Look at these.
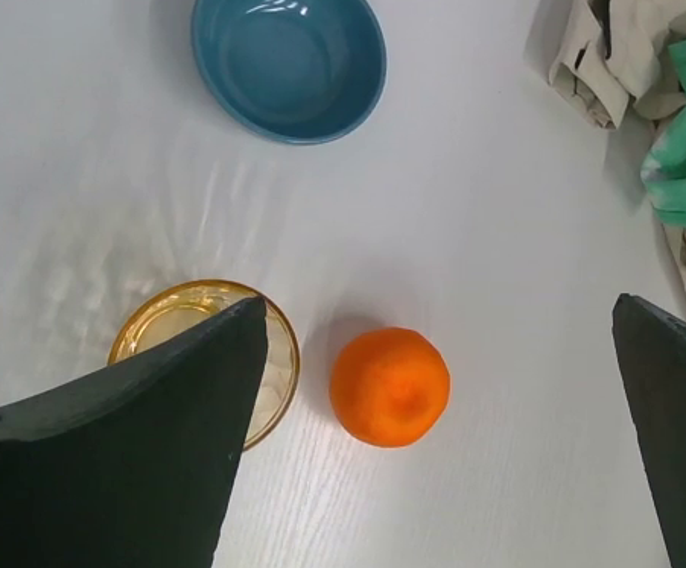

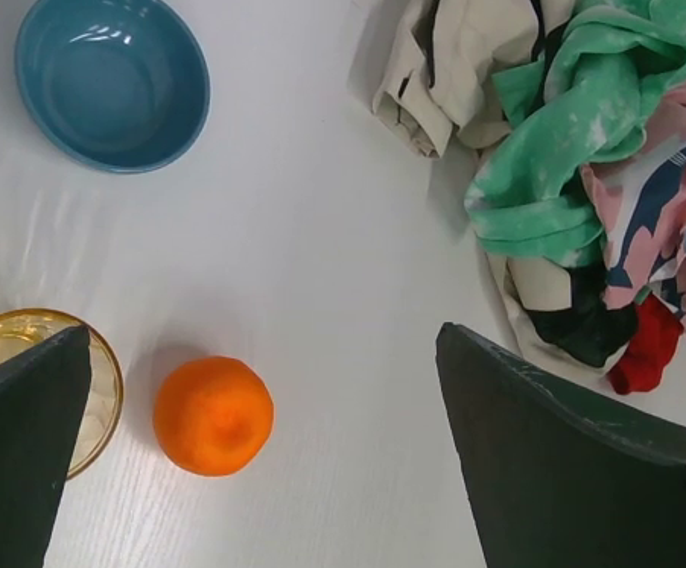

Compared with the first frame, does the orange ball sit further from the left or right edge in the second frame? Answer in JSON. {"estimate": "right"}
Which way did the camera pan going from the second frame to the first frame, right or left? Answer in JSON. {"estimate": "left"}
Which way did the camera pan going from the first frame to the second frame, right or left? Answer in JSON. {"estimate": "right"}
